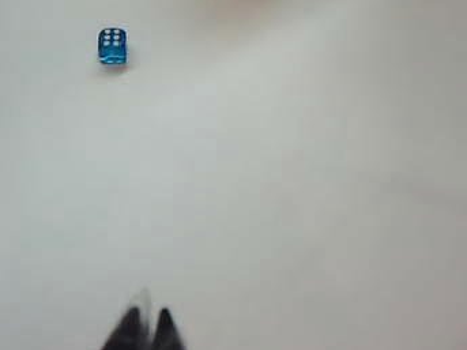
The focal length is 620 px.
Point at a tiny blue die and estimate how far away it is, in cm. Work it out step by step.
Position in the image: (110, 40)
Endpoints: (112, 27), (112, 64)
Span in pixels = 64 - 27 = 37 px
True span ≈ 1.6 cm
Depth = focal length · true span / span in pixels = 620 · 1.6 / 37 = 26.8 cm
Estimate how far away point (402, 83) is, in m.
0.269
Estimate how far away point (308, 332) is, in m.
0.208
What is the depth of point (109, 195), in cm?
23.3
